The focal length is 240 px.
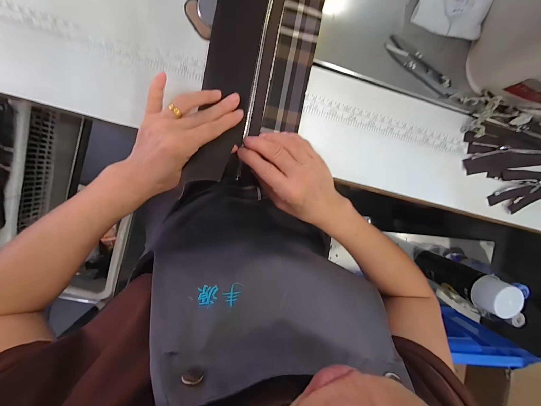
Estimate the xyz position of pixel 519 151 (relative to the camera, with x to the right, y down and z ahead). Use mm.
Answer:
(328, -68, 314)

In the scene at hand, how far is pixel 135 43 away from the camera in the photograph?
0.256 metres

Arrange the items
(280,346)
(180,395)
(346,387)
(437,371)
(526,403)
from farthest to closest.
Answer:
(526,403) → (437,371) → (280,346) → (180,395) → (346,387)

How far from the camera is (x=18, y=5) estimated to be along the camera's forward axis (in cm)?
23.7

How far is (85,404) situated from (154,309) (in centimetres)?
6.2

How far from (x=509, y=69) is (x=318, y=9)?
226 millimetres

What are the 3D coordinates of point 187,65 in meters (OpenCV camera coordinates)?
(-0.091, -0.152, 0.263)

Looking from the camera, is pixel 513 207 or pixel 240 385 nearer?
pixel 240 385

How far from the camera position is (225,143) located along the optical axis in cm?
25.1

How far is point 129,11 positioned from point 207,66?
0.311 feet

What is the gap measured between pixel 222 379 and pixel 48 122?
1.741ft

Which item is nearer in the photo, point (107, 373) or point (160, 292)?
point (107, 373)

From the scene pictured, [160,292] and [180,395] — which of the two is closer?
[180,395]

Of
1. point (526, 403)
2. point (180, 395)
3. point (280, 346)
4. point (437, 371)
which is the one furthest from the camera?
point (526, 403)

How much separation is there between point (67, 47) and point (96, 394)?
317mm

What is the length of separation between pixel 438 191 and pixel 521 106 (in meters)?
0.139

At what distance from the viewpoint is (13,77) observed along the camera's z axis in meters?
0.251

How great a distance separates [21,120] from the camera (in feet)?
1.135

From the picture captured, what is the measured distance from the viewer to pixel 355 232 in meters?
0.304

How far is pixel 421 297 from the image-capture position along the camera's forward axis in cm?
32.5

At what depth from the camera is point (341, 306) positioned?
238 mm

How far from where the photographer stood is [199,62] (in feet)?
0.865

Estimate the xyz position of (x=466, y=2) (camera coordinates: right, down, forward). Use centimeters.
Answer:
(22.7, -23.3, 27.7)
